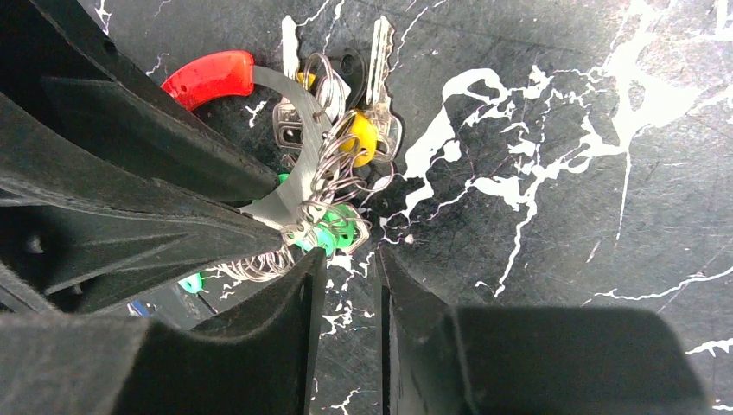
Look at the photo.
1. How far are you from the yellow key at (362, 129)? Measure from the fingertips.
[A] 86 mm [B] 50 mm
B
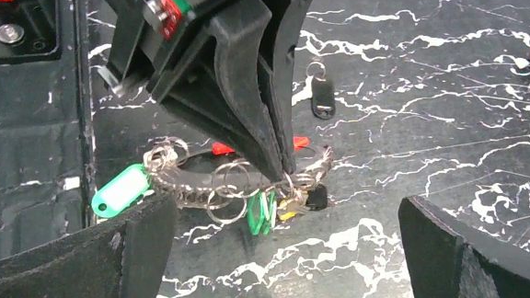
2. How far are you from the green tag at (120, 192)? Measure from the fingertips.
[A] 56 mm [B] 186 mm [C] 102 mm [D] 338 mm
B
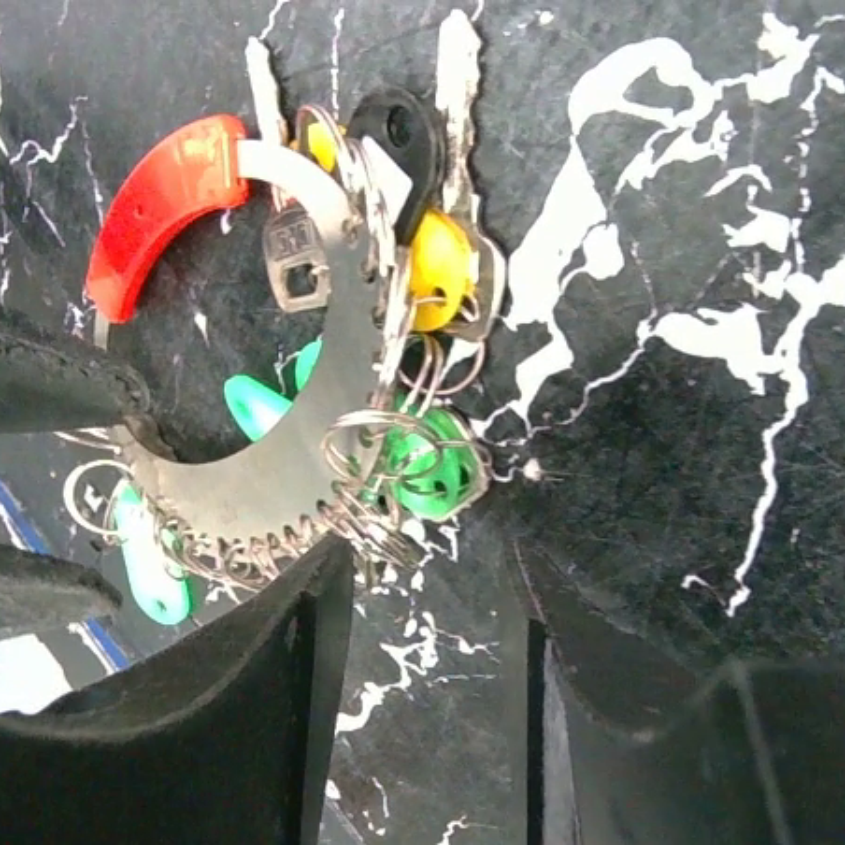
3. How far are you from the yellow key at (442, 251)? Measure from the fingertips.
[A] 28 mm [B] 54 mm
B
